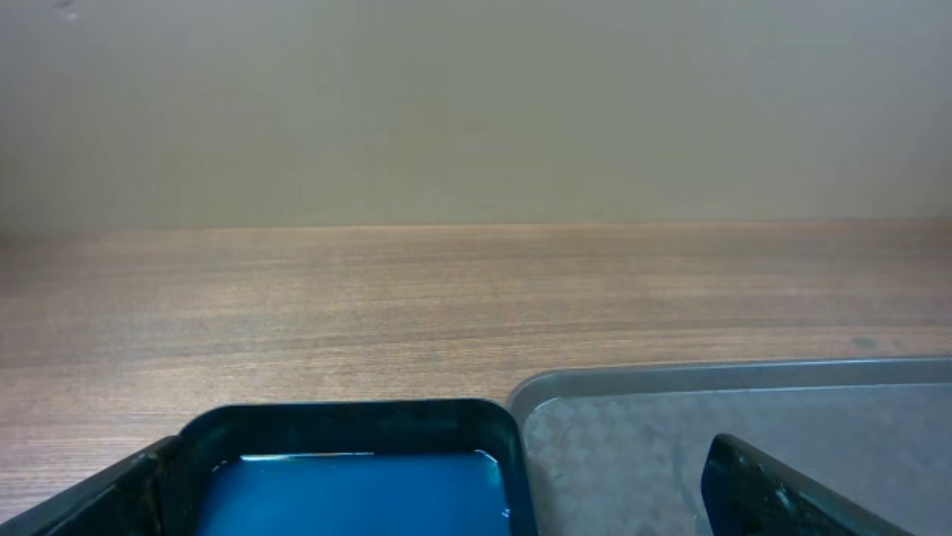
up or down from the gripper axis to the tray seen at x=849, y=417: Down.
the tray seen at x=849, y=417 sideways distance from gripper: 263 mm right.
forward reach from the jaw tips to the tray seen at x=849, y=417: 189 mm.
